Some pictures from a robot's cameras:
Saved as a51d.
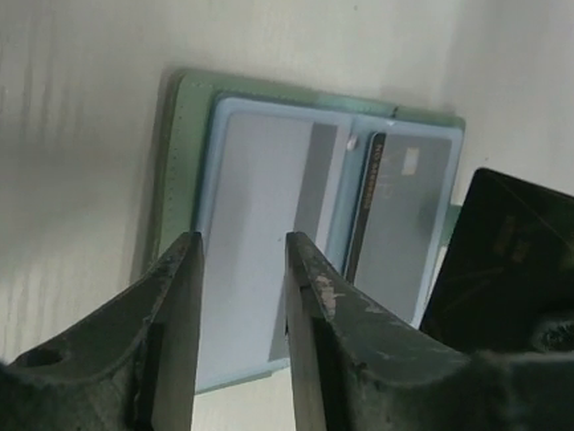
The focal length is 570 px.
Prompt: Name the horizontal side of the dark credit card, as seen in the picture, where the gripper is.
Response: left

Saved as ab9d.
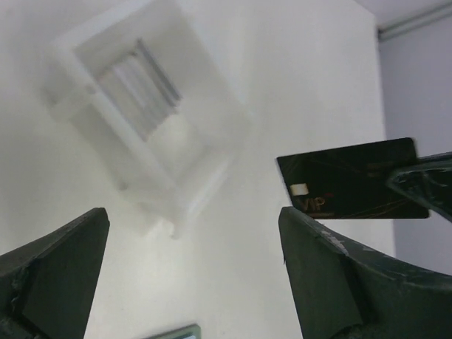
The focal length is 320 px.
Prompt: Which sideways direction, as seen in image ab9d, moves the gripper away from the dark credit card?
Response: left

